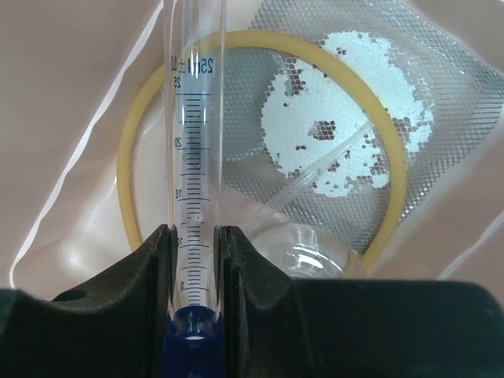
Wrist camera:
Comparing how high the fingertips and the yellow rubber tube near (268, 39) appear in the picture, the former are lower.
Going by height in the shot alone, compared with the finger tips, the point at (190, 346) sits lower.
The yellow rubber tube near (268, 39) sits 9.8 centimeters from the gripper's fingertips.
